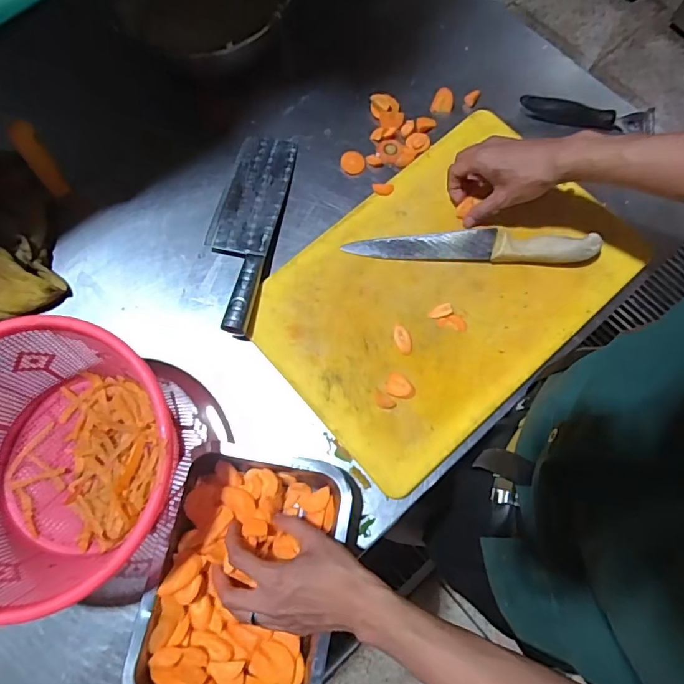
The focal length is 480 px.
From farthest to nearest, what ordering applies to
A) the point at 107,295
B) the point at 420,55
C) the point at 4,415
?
the point at 420,55 → the point at 107,295 → the point at 4,415

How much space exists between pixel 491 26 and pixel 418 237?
0.38 meters

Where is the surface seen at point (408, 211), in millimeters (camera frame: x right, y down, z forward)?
(85, -167, 612)

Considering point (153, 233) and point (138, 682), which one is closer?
point (138, 682)

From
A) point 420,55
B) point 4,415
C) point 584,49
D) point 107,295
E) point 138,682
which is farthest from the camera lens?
point 584,49

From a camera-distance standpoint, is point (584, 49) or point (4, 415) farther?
point (584, 49)

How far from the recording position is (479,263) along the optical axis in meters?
0.59

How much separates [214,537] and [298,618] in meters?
0.12

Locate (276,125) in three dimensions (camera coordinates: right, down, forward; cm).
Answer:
(-9.2, -30.4, 67.1)

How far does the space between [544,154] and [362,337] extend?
10.96 inches

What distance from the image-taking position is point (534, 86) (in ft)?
2.18

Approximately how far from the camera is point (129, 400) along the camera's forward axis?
21.71 inches

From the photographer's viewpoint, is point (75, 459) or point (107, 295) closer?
point (75, 459)

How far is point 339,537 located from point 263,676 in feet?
0.51

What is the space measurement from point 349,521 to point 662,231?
1.775 ft

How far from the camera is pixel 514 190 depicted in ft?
1.75

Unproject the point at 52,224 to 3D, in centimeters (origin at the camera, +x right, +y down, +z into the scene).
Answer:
(-38.4, -15.6, 63.4)

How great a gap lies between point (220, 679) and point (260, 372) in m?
0.32

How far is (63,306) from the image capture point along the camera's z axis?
594mm

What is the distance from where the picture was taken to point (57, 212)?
0.64 meters

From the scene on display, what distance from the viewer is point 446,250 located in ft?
1.94

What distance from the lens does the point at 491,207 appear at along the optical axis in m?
0.57

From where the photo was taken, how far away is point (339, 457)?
1.787ft
